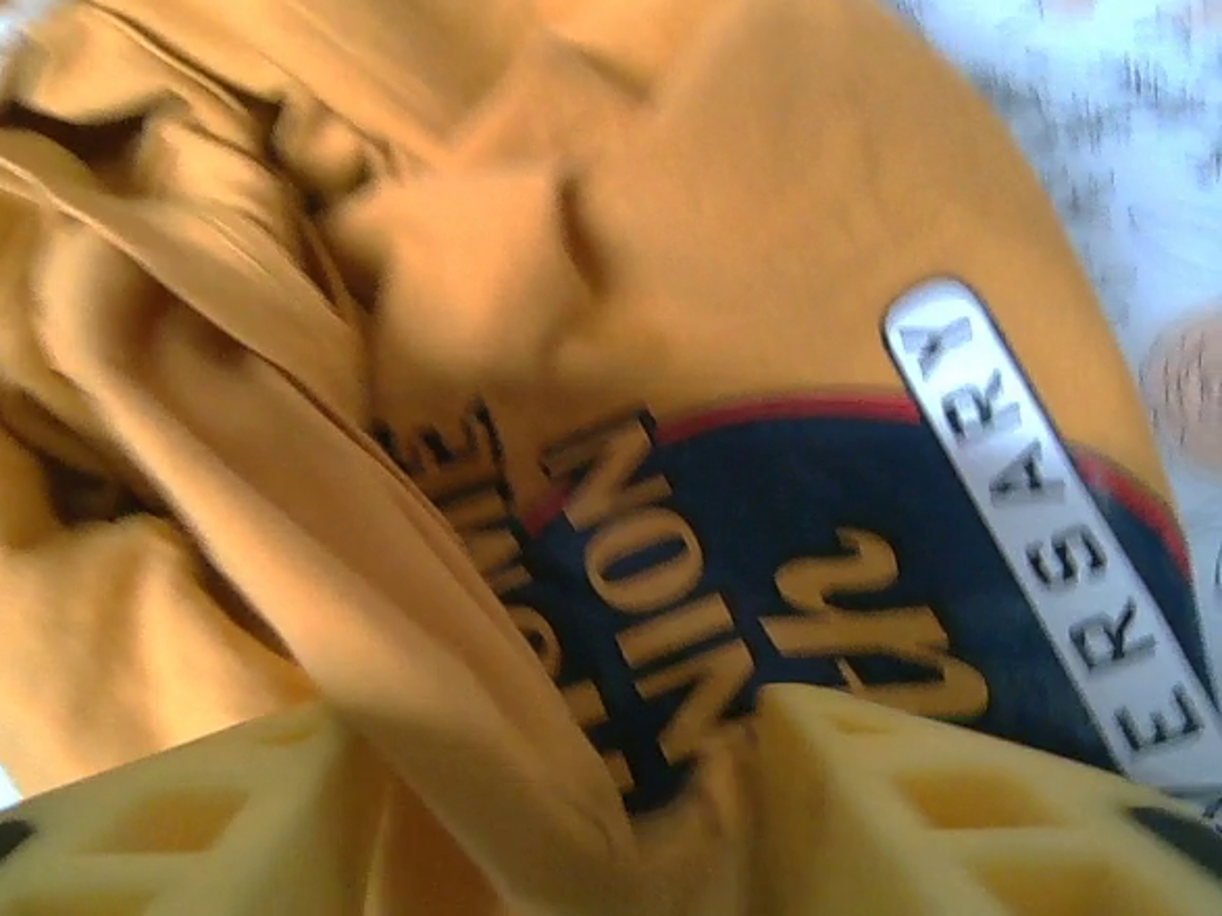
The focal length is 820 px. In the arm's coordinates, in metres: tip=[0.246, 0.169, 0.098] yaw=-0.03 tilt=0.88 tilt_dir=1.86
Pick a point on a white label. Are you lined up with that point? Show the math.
White label: pixel (1183, 750)
Spot straight below the gripper: (690, 731)
Offset right in the image ~ 0.077 m
Offset up in the image ~ -0.005 m
Image right, in the arm's axes = (cos(yaw), sin(yaw)) = (cos(-0.03), sin(-0.03)) = (1.000, -0.030)
Image up, in the arm's axes = (-sin(yaw), cos(yaw)) = (0.030, 1.000)
Move = offset right * image right + offset up * image up = 0.077 * (1.000, -0.030) + (-0.005) * (0.030, 1.000) = (0.077, -0.007) m
New position = tip + move = (0.246, 0.169) + (0.077, -0.007) = (0.323, 0.162) m
Distance to move = sqrt(0.077**2 + (-0.007)**2) = 0.077 m
Lined up (within 0.02 m)? 0.077 >= 0.02, so no
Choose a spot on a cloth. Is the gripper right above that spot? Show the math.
Cloth: pixel (563, 217)
Spot straight below the gripper: (690, 731)
Offset right in the image ~ -0.008 m
Offset up in the image ~ 0.085 m
Image right, in the arm's axes = (cos(yaw), sin(yaw)) = (cos(-0.03), sin(-0.03)) = (1.000, -0.030)
Image up, in the arm's axes = (-sin(yaw), cos(yaw)) = (0.030, 1.000)
Move = offset right * image right + offset up * image up = -0.008 * (1.000, -0.030) + 0.085 * (0.030, 1.000) = (-0.005, 0.085) m
New position = tip + move = (0.246, 0.169) + (-0.005, 0.085) = (0.241, 0.254) m
Distance to move = sqrt((-0.005)**2 + 0.085**2) = 0.085 m
Lined up (within 0.02 m)? 0.085 >= 0.02, so no
